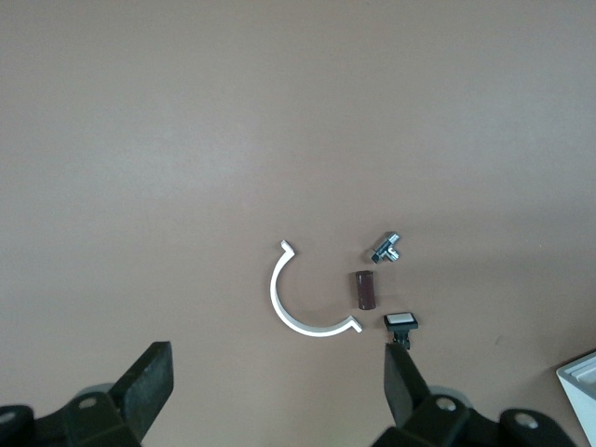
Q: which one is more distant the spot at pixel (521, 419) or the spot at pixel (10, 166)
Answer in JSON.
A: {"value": "spot at pixel (10, 166)"}
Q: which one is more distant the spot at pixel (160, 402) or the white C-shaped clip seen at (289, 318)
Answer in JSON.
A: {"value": "white C-shaped clip seen at (289, 318)"}
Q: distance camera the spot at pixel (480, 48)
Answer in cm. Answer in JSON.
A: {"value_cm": 56.6}
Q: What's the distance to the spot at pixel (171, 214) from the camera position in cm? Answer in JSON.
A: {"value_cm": 61.1}
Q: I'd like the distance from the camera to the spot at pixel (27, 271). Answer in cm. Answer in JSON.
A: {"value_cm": 62.9}
